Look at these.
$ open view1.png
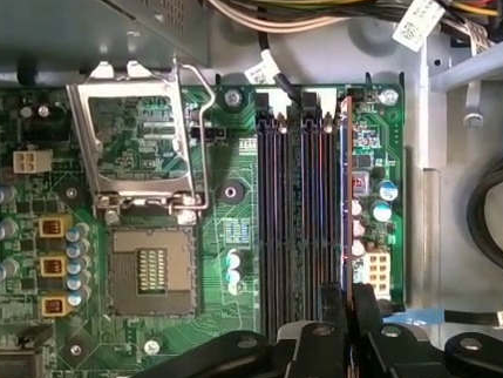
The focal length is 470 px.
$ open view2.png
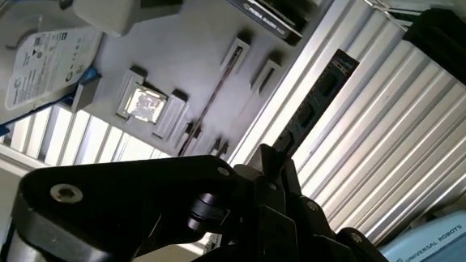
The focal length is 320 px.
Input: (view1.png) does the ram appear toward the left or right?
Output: Right.
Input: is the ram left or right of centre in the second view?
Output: Right.
